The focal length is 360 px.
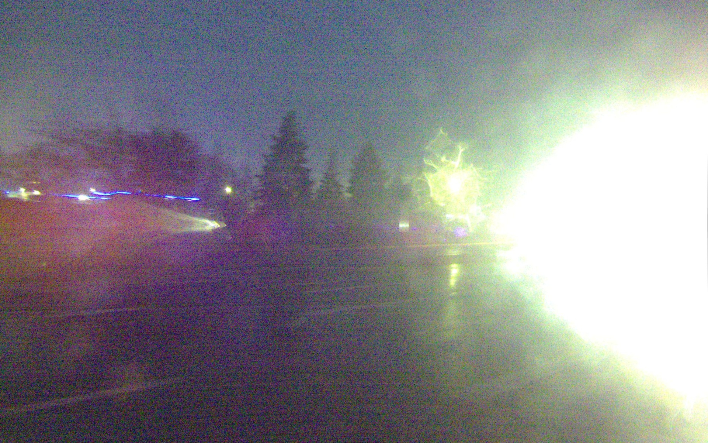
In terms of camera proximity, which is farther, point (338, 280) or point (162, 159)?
point (162, 159)

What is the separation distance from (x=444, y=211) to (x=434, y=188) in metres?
5.37

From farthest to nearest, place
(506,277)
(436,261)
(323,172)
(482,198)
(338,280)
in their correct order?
(482,198)
(323,172)
(436,261)
(506,277)
(338,280)

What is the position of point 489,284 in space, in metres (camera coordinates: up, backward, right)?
(-1.41, -8.77, 3.21)

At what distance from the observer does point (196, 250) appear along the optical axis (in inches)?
684

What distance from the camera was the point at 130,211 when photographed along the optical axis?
816 inches

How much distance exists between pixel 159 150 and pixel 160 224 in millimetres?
4127

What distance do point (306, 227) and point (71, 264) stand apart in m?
15.2

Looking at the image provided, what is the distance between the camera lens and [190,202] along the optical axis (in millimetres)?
22365

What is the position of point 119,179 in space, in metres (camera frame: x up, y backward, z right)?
(2.52, -21.18, -13.86)

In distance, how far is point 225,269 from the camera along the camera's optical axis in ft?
36.0

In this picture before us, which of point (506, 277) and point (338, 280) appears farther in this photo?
point (506, 277)

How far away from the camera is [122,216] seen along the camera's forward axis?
19185 mm

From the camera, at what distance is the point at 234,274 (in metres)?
10.1

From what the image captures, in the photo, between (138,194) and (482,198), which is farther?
(482,198)

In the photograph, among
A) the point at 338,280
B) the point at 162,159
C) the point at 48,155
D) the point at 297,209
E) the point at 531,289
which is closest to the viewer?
the point at 531,289

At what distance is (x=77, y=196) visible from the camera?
757 inches

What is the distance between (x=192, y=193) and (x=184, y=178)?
1073 millimetres

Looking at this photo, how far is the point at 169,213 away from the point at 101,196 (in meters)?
3.54

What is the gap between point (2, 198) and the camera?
1785cm

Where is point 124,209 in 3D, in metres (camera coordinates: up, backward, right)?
(0.77, -20.49, -13.09)

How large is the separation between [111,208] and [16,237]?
4.53 meters

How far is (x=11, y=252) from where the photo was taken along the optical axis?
52.8ft
